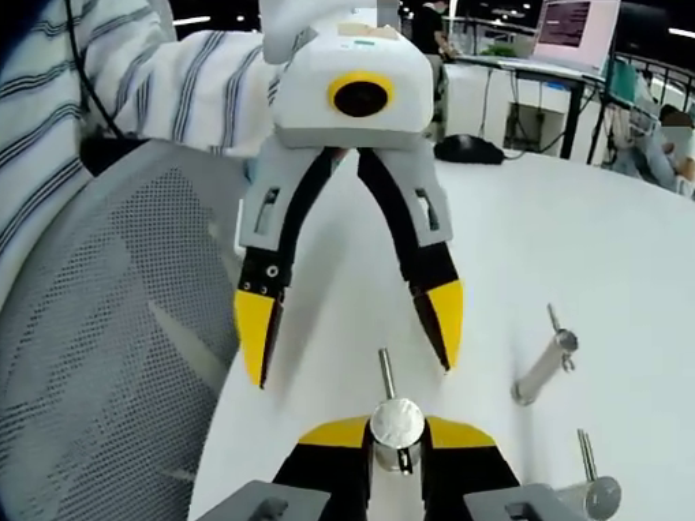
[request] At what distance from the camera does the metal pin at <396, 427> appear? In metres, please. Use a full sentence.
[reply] The distance between the lens and the metal pin at <396, 427> is 0.091 meters.
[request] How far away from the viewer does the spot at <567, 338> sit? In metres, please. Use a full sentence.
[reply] The spot at <567, 338> sits 0.099 meters from the camera.
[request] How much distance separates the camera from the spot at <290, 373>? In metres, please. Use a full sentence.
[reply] Seen from the camera, the spot at <290, 373> lies at a depth of 0.181 meters.
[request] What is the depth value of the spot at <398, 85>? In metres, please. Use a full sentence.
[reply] Looking through the camera, the spot at <398, 85> is about 0.099 meters away.
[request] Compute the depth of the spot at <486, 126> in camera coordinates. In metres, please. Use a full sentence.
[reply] The estimated depth of the spot at <486, 126> from the camera is 1.596 meters.
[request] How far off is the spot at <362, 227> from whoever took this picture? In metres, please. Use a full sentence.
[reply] The depth of the spot at <362, 227> is 0.291 meters.
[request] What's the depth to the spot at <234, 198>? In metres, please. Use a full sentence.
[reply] The estimated depth of the spot at <234, 198> from the camera is 0.252 meters.
